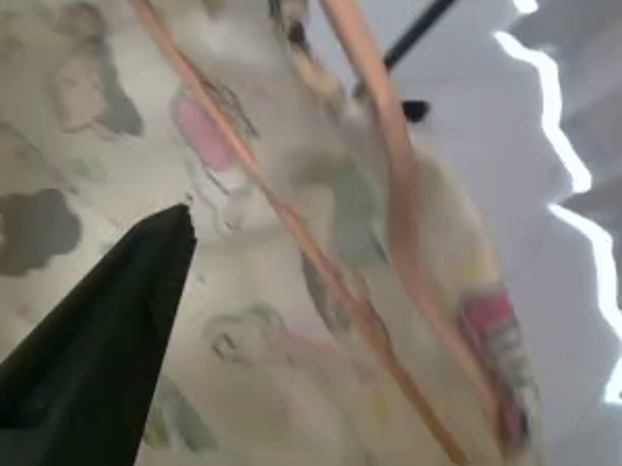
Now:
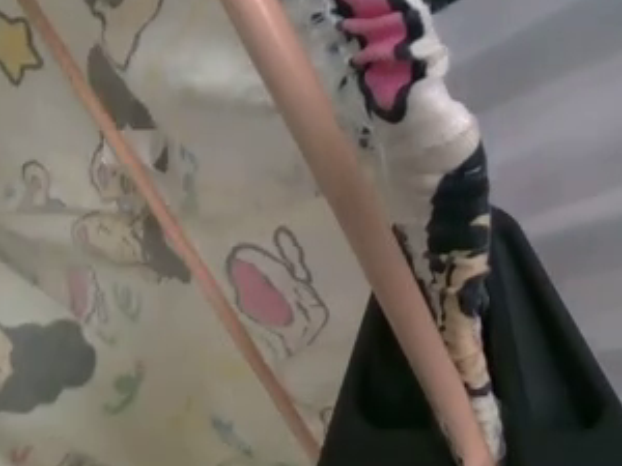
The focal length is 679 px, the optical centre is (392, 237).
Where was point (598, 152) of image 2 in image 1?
out of view
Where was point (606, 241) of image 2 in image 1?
out of view
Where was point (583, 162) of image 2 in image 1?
out of view
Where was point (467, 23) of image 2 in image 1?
out of view
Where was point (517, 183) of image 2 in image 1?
out of view
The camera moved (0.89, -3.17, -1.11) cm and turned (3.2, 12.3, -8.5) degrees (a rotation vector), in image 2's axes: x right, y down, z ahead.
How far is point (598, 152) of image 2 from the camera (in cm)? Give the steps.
In image 1: out of view, so can't triangulate
Depth ≈ 127.4 cm
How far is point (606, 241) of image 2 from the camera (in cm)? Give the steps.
In image 1: out of view, so can't triangulate
Depth ≈ 126.2 cm
